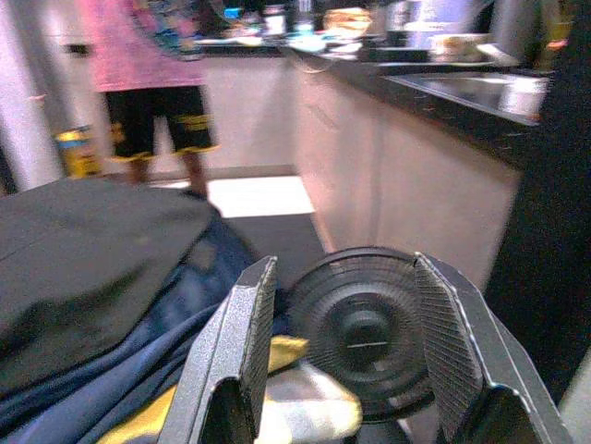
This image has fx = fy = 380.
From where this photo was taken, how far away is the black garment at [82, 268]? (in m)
0.261 m
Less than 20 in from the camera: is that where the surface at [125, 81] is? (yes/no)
no
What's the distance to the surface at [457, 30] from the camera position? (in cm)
123.1 cm
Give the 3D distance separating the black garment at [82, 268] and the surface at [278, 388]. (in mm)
171 mm
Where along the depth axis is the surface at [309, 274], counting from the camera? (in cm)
63.0 cm
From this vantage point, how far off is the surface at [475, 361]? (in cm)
7.1 cm
